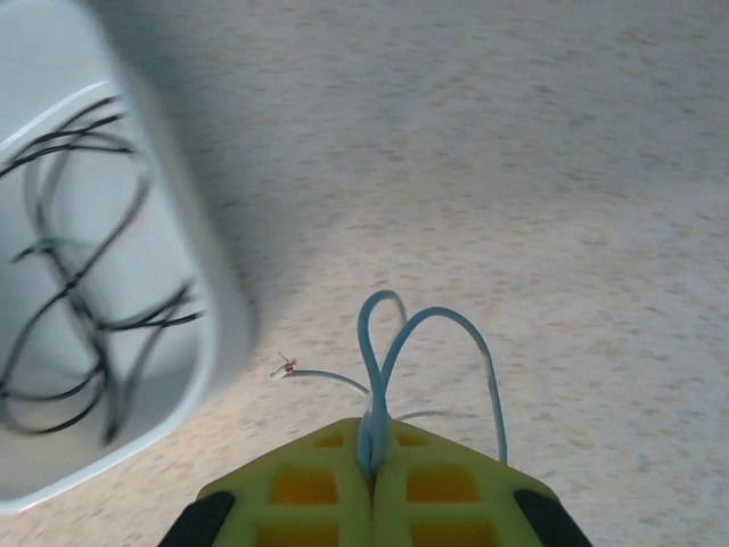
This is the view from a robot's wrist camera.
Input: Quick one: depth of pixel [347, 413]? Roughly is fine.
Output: Estimated at 24 cm.
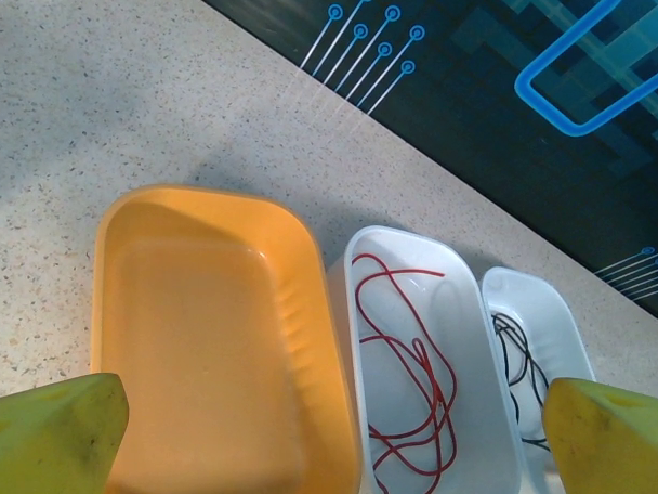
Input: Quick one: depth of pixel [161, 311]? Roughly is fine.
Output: Estimated at 32 cm.
